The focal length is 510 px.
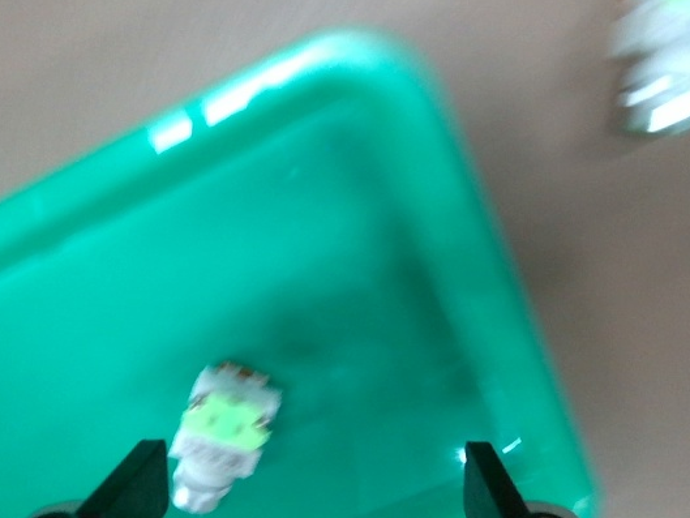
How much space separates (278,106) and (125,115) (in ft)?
0.221

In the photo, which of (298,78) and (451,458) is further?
(451,458)

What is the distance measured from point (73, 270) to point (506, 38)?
20.8 cm

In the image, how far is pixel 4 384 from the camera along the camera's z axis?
0.791 ft

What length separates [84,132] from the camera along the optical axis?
0.209 m

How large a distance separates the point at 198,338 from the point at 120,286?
0.138 ft

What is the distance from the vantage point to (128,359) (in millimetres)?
238

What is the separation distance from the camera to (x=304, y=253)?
22.4cm

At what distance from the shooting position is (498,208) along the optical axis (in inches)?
8.68

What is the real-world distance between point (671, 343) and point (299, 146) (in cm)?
20.1

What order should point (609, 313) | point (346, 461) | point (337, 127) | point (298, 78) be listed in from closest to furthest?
point (298, 78) < point (337, 127) < point (609, 313) < point (346, 461)

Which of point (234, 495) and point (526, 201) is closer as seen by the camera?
point (526, 201)

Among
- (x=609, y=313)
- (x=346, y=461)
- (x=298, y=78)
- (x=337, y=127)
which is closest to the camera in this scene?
(x=298, y=78)

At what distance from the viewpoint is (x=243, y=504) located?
267mm

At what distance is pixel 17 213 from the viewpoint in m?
0.196

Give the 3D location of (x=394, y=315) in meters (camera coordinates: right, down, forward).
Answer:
(0.023, 0.026, 0.234)

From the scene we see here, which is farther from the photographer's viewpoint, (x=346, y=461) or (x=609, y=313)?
(x=346, y=461)

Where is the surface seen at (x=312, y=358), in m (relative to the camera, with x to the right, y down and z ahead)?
(-0.015, 0.047, 0.240)

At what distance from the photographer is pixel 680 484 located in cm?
26.8

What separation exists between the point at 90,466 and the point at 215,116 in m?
0.192

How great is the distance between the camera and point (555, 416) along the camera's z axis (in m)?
0.220

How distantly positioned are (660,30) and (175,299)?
22.2 cm

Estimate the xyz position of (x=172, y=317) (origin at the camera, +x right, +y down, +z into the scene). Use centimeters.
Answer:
(-7.9, 2.7, 23.2)
